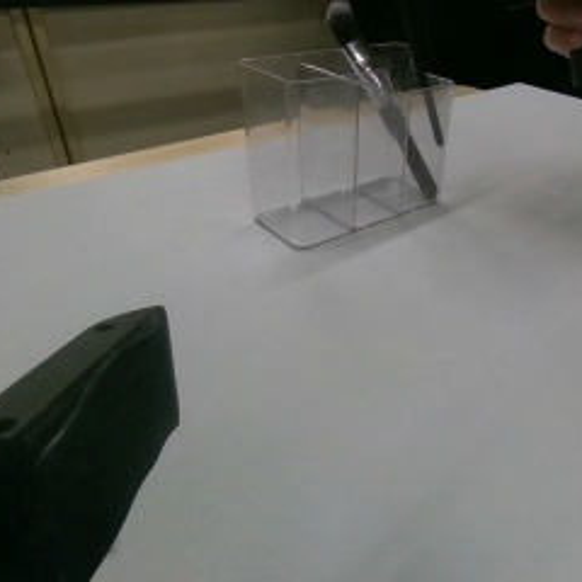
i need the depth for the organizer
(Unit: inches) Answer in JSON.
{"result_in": 11.8}
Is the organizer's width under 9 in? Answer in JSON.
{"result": true}
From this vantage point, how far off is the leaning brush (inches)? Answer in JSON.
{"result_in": 12.2}
